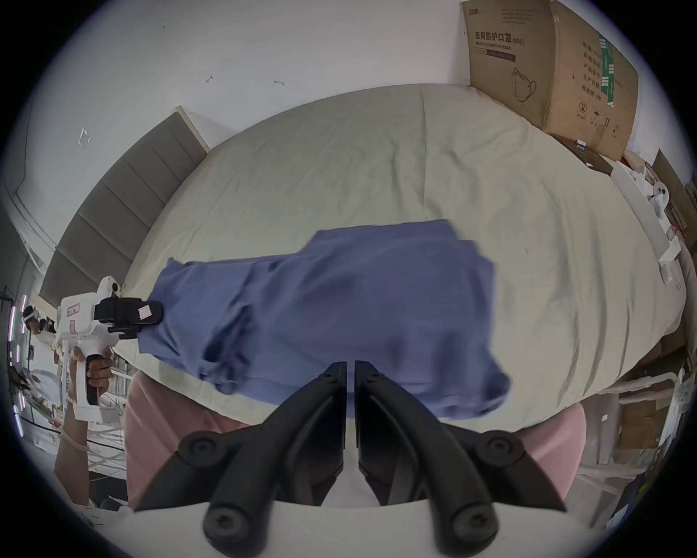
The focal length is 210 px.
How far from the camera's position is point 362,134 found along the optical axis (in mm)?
393

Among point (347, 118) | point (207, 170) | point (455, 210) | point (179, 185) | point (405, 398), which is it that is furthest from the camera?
point (179, 185)

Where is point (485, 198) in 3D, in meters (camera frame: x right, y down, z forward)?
(0.191, -0.113, 0.232)

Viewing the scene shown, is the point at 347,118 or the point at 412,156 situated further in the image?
the point at 347,118

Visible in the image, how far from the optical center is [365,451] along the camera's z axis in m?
0.076

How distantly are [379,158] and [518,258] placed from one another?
27.6 cm

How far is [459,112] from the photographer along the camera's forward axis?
15.37 inches

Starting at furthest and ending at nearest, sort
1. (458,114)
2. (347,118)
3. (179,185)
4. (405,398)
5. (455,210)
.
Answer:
(179,185) → (347,118) → (458,114) → (455,210) → (405,398)

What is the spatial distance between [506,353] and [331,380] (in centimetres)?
16.7

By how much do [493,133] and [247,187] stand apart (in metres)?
0.583

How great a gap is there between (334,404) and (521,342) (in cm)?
18.5

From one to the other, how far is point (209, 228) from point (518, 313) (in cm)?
53.1

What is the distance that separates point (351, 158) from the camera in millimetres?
347

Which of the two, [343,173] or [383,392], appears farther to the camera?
[343,173]

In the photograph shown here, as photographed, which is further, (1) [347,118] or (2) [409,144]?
(1) [347,118]

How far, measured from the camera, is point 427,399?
5.41 inches

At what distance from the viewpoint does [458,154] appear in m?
0.289

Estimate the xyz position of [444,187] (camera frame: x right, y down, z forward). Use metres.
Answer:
(0.137, -0.130, 0.256)

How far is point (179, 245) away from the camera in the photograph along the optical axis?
0.391 metres

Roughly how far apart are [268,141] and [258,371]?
0.679 meters

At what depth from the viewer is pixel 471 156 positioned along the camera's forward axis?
0.922ft

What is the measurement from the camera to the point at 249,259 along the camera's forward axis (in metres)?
0.278

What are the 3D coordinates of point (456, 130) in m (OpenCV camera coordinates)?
(0.238, -0.327, 0.336)
